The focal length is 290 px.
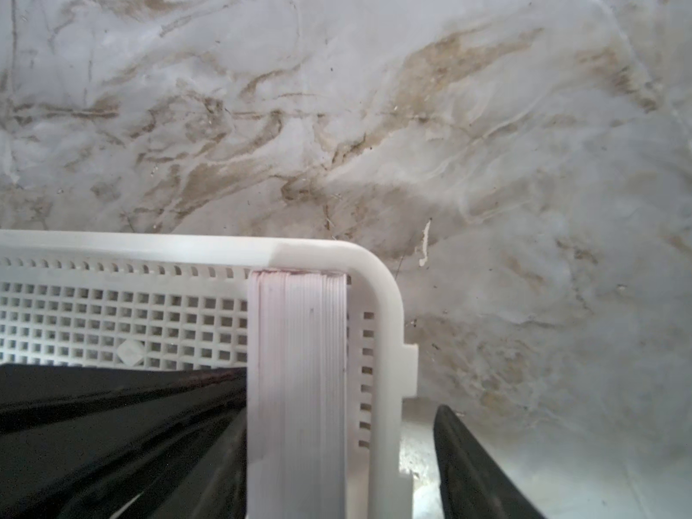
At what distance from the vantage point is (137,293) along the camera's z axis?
0.440ft

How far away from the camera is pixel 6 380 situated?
8.0 centimetres

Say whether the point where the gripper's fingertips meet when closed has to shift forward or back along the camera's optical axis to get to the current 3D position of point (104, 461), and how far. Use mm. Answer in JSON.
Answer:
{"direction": "back", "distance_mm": 23}

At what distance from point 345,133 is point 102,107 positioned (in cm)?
14.2

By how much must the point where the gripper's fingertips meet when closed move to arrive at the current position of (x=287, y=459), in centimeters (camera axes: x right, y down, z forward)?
(-1.5, 0.1, -1.5)

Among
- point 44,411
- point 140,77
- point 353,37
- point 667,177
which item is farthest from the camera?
point 140,77

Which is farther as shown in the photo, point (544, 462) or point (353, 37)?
point (353, 37)

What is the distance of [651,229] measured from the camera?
109mm

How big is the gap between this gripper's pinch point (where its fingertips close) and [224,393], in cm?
4.5

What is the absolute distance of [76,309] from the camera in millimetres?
137

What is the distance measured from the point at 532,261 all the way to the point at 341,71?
0.376 ft

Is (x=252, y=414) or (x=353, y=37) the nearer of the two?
(x=252, y=414)

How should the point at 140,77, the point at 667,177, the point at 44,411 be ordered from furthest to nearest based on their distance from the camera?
the point at 140,77 → the point at 667,177 → the point at 44,411

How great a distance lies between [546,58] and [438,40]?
0.044 m

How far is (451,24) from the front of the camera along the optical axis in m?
0.126

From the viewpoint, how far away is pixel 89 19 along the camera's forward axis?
16.7 centimetres

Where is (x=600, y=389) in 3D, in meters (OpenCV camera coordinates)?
(0.096, 0.046, 0.110)

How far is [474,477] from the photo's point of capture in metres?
0.066

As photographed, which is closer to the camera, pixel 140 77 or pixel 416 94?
pixel 416 94

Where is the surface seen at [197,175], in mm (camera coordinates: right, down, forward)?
(-76, -40, 149)

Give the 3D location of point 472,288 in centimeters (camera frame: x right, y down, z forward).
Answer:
(5.2, 1.1, 12.1)

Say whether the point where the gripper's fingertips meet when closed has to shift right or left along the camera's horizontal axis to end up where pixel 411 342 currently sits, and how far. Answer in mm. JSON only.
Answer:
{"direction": "right", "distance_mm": 29}

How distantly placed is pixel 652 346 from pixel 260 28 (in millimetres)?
212

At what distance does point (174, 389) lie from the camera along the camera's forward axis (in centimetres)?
9.8

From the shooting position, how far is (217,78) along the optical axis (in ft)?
0.487

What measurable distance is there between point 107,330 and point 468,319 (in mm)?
164
